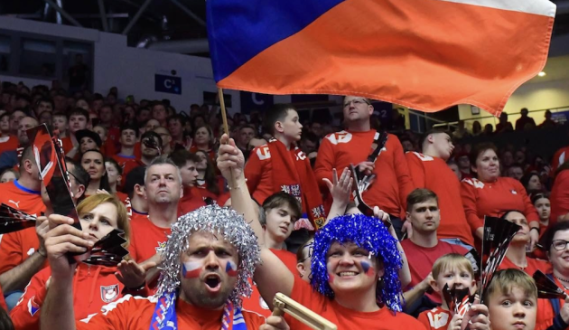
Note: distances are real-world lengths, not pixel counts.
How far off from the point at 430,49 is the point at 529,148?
1239 cm

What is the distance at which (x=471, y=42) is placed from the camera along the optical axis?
12.0ft

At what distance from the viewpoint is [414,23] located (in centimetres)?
371

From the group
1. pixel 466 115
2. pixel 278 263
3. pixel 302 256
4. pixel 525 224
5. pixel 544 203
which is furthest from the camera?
pixel 466 115

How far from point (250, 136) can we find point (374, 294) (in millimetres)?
6924

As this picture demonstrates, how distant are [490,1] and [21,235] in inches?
114

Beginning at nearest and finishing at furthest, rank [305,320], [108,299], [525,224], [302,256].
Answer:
1. [305,320]
2. [108,299]
3. [302,256]
4. [525,224]

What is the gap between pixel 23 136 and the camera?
7.37m

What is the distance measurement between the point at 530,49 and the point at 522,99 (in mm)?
18320

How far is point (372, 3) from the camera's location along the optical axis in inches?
147

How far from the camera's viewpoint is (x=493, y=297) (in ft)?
13.8

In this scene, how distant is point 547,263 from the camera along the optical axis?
6.04m

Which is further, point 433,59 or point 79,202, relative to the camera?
point 79,202

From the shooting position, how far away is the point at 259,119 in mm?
14837

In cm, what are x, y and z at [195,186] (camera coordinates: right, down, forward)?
(-80, 20, 708)

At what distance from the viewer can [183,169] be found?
258 inches

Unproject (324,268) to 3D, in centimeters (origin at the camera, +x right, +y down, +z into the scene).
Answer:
(17, 44, 333)

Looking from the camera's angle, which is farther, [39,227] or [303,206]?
[303,206]

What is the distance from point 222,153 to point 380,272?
859 millimetres

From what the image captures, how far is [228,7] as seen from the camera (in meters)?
3.64

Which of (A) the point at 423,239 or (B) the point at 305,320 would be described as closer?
(B) the point at 305,320

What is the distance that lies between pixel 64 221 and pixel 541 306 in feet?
11.2

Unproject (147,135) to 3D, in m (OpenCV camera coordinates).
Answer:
(-1.34, -0.29, 7.67)
